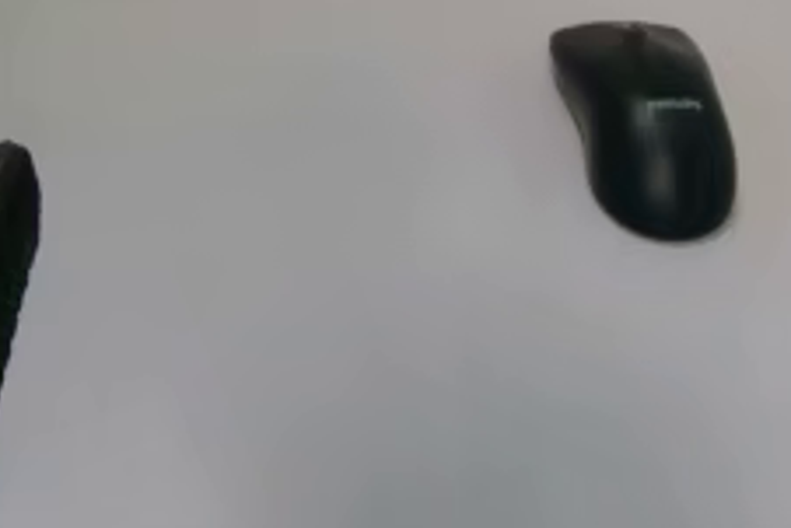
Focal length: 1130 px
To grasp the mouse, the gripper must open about 2.0 inches.
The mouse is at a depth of 16.9 inches.
